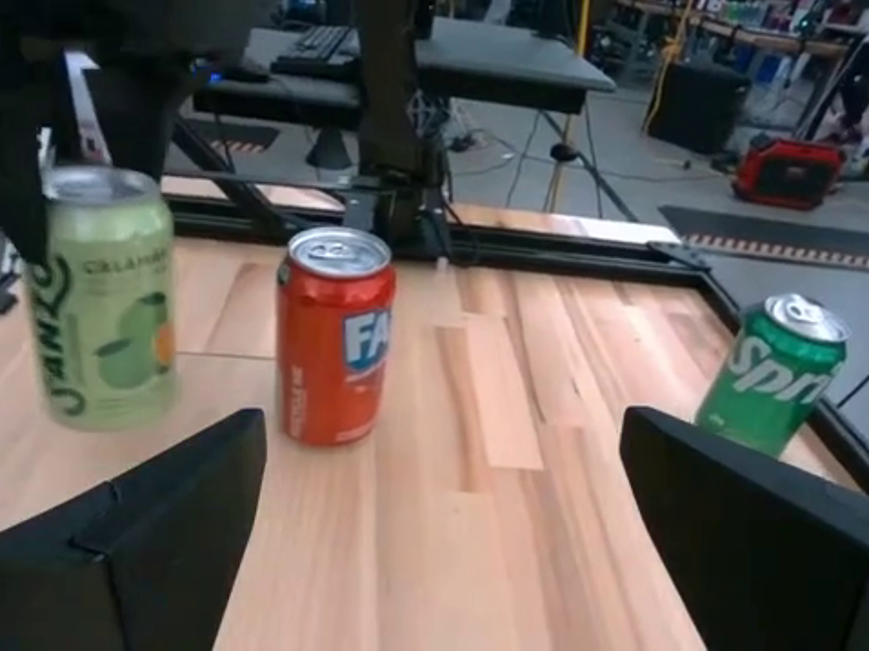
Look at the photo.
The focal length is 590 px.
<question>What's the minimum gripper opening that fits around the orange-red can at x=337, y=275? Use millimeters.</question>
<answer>Approximately 62 millimeters.</answer>
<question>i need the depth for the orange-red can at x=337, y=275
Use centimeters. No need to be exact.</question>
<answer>Approximately 29 centimeters.</answer>
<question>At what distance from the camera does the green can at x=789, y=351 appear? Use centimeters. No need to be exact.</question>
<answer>Approximately 40 centimeters.</answer>
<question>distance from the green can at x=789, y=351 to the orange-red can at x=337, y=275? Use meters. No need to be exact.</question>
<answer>Approximately 0.32 meters.</answer>
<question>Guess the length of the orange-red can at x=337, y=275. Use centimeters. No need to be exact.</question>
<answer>Approximately 12 centimeters.</answer>
